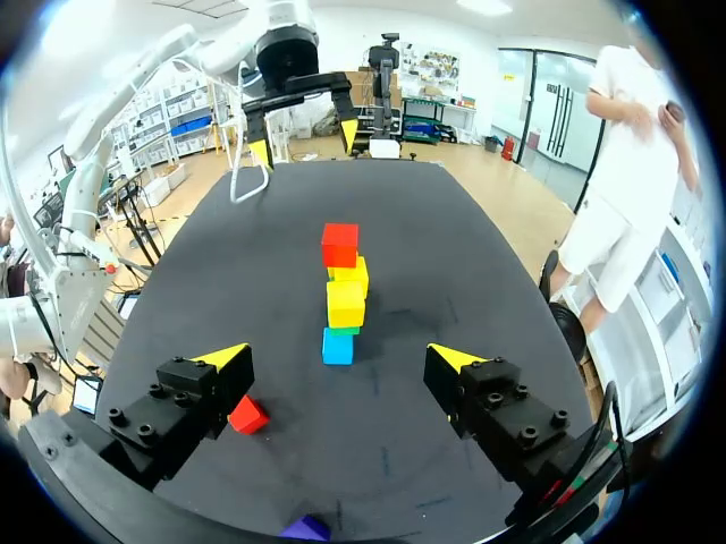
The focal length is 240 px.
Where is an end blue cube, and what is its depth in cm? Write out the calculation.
Location: (336, 346)
Edge pixels: (322, 346), (352, 346)
Span in the image = 352 - 322 = 30 px
Real span ≈ 2.9 cm
Depth = focal length * real span / span in the image = 240 * 2.9 / 30 = 23.2 cm
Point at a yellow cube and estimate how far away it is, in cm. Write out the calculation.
Location: (346, 303)
Edge pixels: (345, 281), (345, 326)
Span in the image = 326 - 281 = 45 px
Real span ≈ 3.9 cm
Depth = focal length * real span / span in the image = 240 * 3.9 / 45 = 20.8 cm
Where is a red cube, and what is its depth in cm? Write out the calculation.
Location: (338, 243)
Edge pixels: (339, 223), (339, 266)
Span in the image = 266 - 223 = 43 px
Real span ≈ 3.9 cm
Depth = focal length * real span / span in the image = 240 * 3.9 / 43 = 21.8 cm
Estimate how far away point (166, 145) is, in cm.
282.5
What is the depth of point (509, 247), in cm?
38.5
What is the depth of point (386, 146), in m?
2.313
